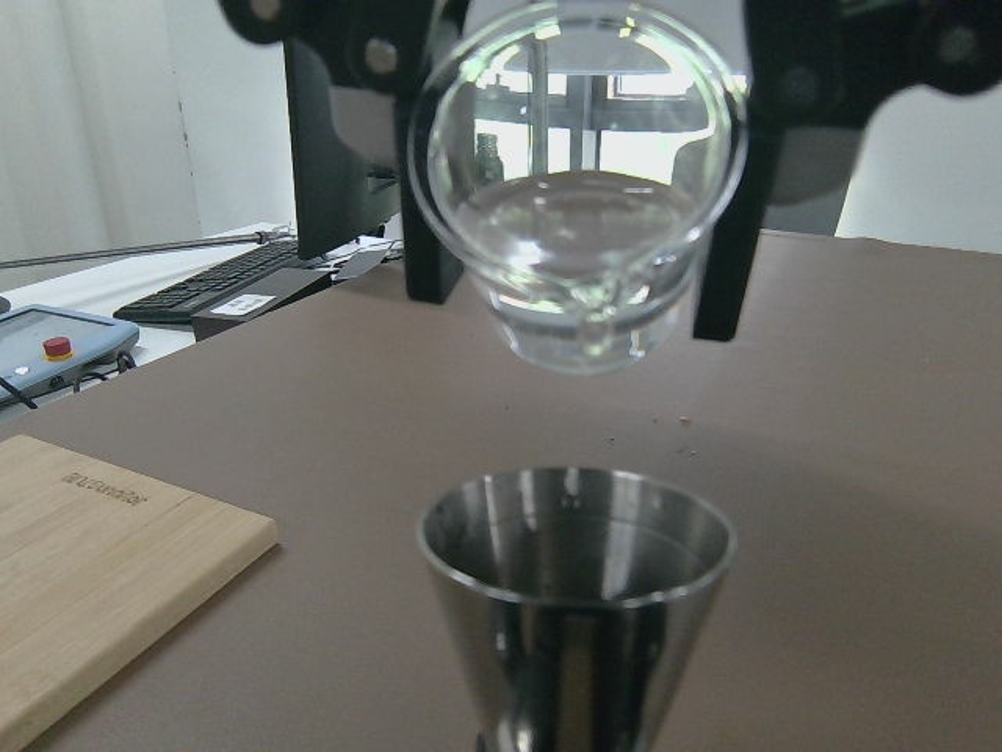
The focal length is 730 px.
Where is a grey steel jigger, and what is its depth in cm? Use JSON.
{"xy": [575, 578], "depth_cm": 12.6}
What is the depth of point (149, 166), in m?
2.25
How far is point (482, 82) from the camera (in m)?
0.11
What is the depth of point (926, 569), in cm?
41.4
